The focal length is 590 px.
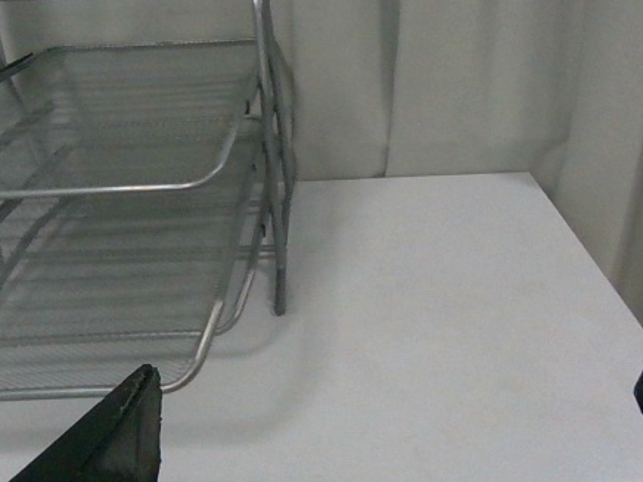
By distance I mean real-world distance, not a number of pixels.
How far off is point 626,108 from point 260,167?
0.405m

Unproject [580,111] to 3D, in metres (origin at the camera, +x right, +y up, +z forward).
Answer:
(0.301, 0.151, 0.674)

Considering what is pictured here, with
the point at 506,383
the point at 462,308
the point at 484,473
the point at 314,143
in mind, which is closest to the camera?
the point at 484,473

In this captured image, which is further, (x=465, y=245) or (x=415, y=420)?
(x=465, y=245)

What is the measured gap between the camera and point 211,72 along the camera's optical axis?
0.659 metres

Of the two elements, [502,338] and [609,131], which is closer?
[502,338]

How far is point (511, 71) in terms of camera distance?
67.8cm

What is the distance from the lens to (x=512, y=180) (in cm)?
74.4

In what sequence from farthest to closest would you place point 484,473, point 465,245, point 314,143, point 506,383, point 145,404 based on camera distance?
1. point 314,143
2. point 465,245
3. point 506,383
4. point 484,473
5. point 145,404

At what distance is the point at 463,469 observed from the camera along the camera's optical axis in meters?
0.390

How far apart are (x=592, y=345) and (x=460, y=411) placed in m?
0.139

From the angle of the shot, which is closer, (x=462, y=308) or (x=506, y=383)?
(x=506, y=383)

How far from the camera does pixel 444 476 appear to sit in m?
0.387

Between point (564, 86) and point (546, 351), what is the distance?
1.186ft

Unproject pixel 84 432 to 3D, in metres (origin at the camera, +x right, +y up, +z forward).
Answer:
(-0.033, -0.026, 0.081)

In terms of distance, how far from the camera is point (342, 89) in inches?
27.08

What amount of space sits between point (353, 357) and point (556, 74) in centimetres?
43.3

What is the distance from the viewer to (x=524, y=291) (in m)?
0.555

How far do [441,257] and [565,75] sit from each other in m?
0.278

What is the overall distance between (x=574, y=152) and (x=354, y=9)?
1.020ft

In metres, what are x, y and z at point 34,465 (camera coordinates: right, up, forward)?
(-0.037, -0.029, 0.076)

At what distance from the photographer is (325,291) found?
567 millimetres

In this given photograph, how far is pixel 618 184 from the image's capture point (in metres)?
0.673
